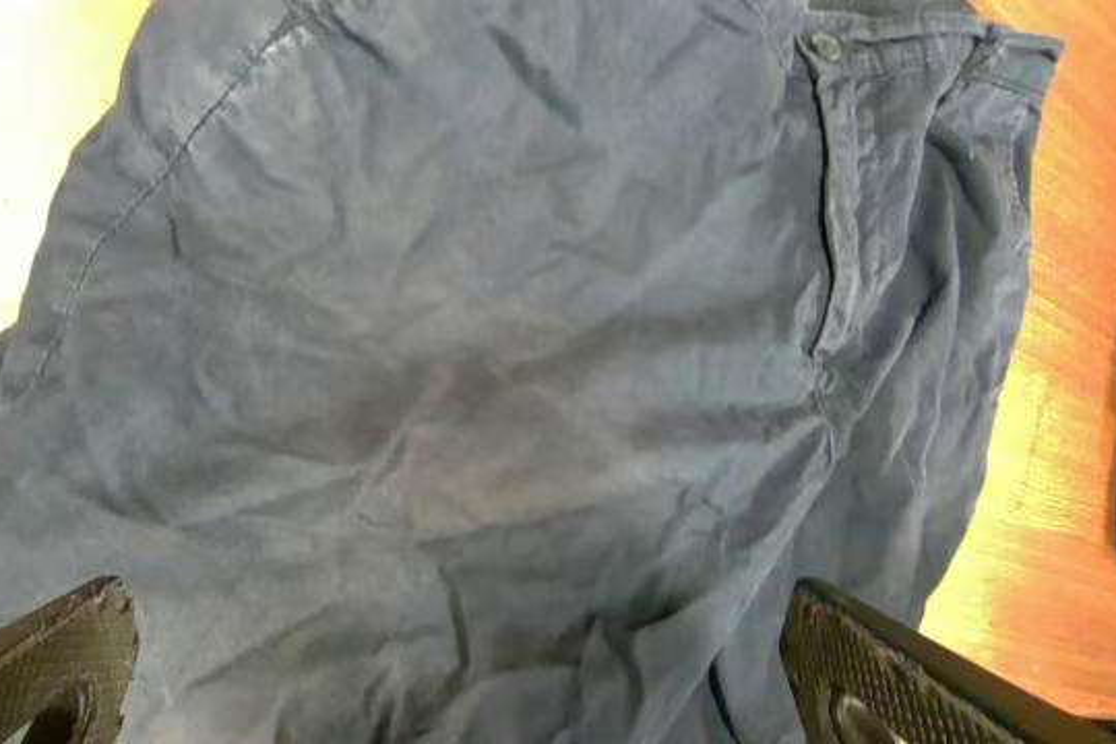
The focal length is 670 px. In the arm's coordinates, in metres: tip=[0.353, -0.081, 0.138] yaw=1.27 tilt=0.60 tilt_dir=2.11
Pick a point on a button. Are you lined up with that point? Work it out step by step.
Button: pixel (827, 48)
Spot straight below the gripper: (281, 460)
Error right in the image ≈ 0.268 m
Error up in the image ≈ 0.194 m
Image right, in the arm's axes = (cos(yaw), sin(yaw)) = (cos(1.27), sin(1.27)) = (0.296, 0.955)
Image up, in the arm's axes = (-sin(yaw), cos(yaw)) = (-0.955, 0.296)
Move = error right × image right + error up × image up = 0.268 × (0.296, 0.955) + 0.194 × (-0.955, 0.296) = (-0.106, 0.313) m
New position = tip + move = (0.353, -0.081) + (-0.106, 0.313) = (0.247, 0.232) m
Distance to move = √((-0.106)² + 0.313²) = 0.330 m
Lined up (within 0.02 m)? 0.330 ≥ 0.02, so no
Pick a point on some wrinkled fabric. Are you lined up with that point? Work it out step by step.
Wrinkled fabric: pixel (497, 362)
Spot straight below the gripper: (281, 460)
Error right in the image ≈ 0.084 m
Error up in the image ≈ 0.034 m
Image right, in the arm's axes = (cos(yaw), sin(yaw)) = (cos(1.27), sin(1.27)) = (0.296, 0.955)
Image up, in the arm's axes = (-sin(yaw), cos(yaw)) = (-0.955, 0.296)
Move = error right × image right + error up × image up = 0.084 × (0.296, 0.955) + 0.034 × (-0.955, 0.296) = (-0.008, 0.090) m
New position = tip + move = (0.353, -0.081) + (-0.008, 0.090) = (0.345, 0.009) m
Distance to move = √((-0.008)² + 0.090²) = 0.090 m
Lined up (within 0.02 m)? 0.090 ≥ 0.02, so no
